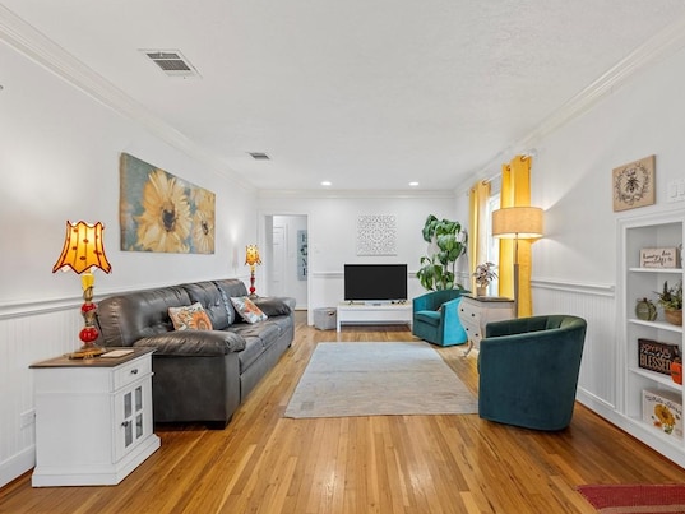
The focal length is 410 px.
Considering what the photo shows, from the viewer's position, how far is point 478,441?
2633 mm

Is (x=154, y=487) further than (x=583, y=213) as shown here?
No

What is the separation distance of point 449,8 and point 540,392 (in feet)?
7.98

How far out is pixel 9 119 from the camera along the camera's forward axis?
2.40m

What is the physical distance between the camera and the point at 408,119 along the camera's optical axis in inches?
147

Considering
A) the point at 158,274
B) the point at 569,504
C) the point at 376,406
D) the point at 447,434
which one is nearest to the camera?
the point at 569,504

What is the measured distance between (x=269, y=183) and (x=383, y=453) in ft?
17.1

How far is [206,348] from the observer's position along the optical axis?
2.94m

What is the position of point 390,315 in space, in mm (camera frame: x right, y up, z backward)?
(838, -999, -6867)

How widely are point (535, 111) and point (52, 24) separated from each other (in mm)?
3490

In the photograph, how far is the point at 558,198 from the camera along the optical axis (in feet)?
11.7

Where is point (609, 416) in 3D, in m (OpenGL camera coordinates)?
(1.97, -1.18, -2.87)

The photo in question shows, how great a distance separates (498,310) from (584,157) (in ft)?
5.56

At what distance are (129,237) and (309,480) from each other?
8.15 feet

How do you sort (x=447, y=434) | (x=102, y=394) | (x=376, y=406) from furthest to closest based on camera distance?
(x=376, y=406)
(x=447, y=434)
(x=102, y=394)

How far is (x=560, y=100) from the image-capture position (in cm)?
320

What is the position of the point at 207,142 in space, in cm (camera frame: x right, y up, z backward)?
(-148, 127, -458)

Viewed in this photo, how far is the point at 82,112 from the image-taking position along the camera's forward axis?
299cm

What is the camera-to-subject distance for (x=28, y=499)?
2186 millimetres

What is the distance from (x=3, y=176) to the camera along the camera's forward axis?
236cm

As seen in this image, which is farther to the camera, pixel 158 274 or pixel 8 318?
pixel 158 274

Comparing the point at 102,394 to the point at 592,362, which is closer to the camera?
the point at 102,394

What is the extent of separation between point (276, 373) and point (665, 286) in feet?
11.6
